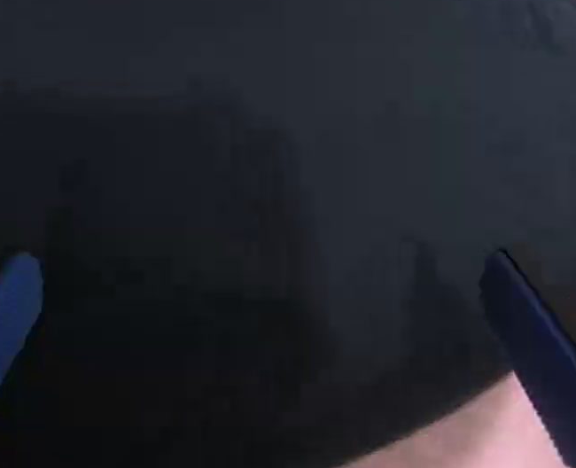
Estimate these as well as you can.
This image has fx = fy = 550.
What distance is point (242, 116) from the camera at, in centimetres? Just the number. 14.5
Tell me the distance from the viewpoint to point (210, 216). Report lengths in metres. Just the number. 0.132
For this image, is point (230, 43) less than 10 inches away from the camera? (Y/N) Y
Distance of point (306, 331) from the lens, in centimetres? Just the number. 13.1
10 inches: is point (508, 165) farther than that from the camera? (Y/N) N
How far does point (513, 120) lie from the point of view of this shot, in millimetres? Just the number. 186
